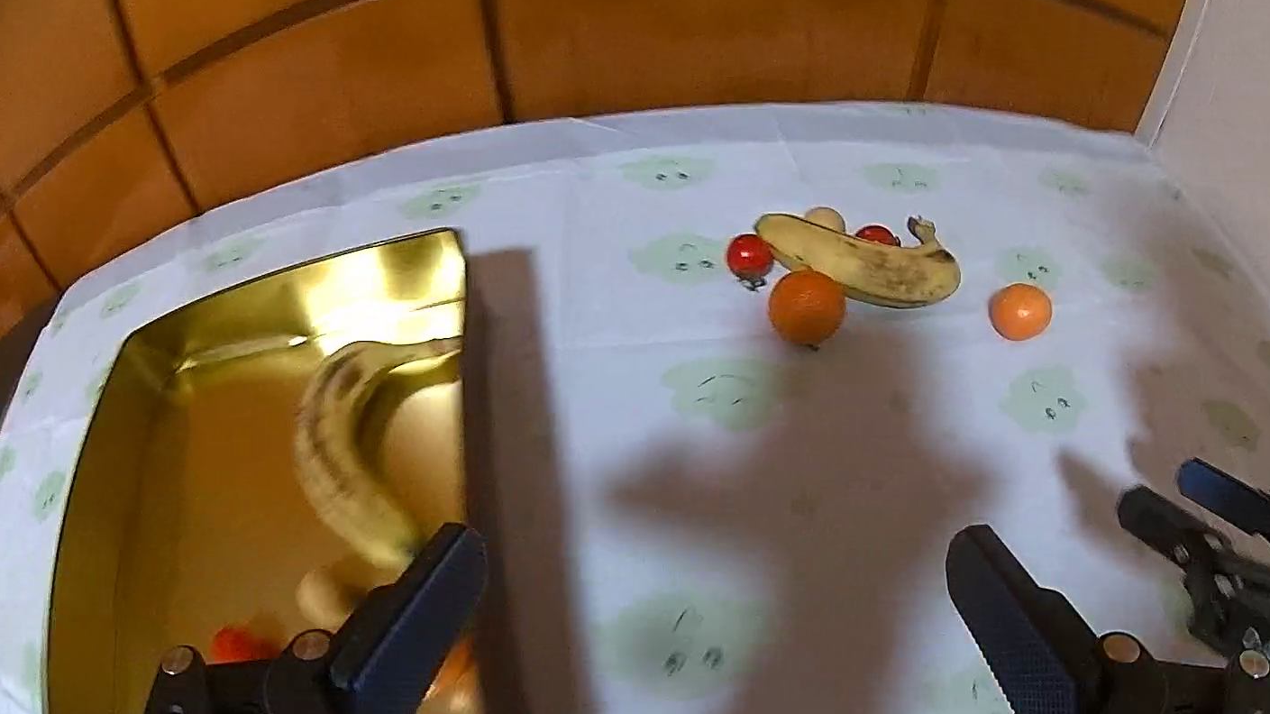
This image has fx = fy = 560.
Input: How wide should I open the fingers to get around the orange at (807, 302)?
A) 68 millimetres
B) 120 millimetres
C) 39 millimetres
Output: C
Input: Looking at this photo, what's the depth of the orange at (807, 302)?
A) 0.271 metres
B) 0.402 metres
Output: A
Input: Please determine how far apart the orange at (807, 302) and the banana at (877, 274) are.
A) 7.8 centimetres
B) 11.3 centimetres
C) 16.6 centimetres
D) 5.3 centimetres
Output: D
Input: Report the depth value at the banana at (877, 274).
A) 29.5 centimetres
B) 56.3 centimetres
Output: A
